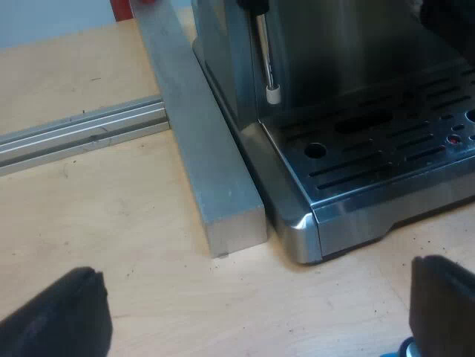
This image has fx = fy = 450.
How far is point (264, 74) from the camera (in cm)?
38.9
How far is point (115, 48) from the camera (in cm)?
64.8
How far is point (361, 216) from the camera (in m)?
0.356
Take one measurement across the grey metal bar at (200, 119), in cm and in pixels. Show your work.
Actual span ≈ 5.0 cm
Edges: (172, 129), (221, 113)
Span in the image = √((221 - 172)² + (129 - 113)²) = 52 px
